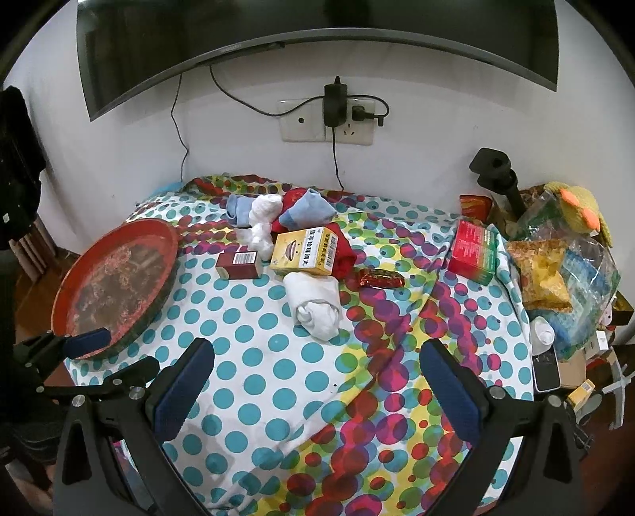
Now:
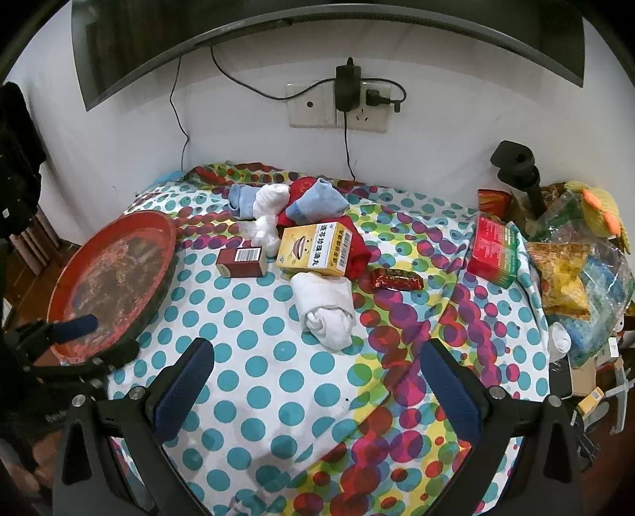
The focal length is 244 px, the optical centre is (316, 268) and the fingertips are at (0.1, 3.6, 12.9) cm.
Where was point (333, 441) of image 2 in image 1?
[322, 422]
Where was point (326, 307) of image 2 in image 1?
[315, 301]
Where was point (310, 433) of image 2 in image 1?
[301, 416]
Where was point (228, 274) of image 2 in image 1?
[226, 276]
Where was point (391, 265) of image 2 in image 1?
[376, 266]
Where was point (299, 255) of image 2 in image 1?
[291, 257]
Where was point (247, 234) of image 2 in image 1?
[243, 240]
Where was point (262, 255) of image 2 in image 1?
[257, 258]
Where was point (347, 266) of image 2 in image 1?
[334, 266]
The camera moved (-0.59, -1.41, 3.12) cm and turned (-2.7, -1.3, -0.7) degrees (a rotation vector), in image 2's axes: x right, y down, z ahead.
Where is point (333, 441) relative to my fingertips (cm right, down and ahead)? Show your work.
Match in image 1: (322, 422)
Lens distortion: too large to triangulate
Depth by eye ≈ 16.5 cm
Right of the camera ≈ 1.4 cm
Down from the camera ≈ 14.4 cm
From the fingertips = (right, down, depth) − fingertips = (1.4, 14.4, 16.5) − (0.1, 3.6, 12.9) = (1.3, 10.8, 3.6) cm
Would the fingertips close on that exact spot? no
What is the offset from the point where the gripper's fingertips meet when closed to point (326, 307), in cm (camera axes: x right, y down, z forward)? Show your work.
Match in image 1: (315, 301)
Lens distortion: small
Corrected for the turn = (315, 301) rotated by (2.7, 1.3, 0.7) degrees = (320, 289)
Parallax in y = 289 − 307 = -18 px
Pixels from centre = 289 − 268 = 21 px
Depth = (focal length × move down − pixels from centre × move ahead) / parallax = (244 × (-1.41) − 21 × 3.12) / (-18) = (-344.04 − 65.52) / (-18) = -409.56 / (-18) = 22.8 cm
Right of the camera = (x − centre x) × depth / focal length = (326 − 316) × 22.8 / 244 = 0.9 cm
Down from the camera = (y − centre y) × depth / focal length = (307 − 268) × 22.8 / 244 = 3.6 cm
From the fingertips = (right, down, depth) − fingertips = (0.9, 3.6, 22.8) − (0.1, 3.6, 12.9) = (0.8, 0.0, 9.9) cm
Would the fingertips close on that exact spot? no
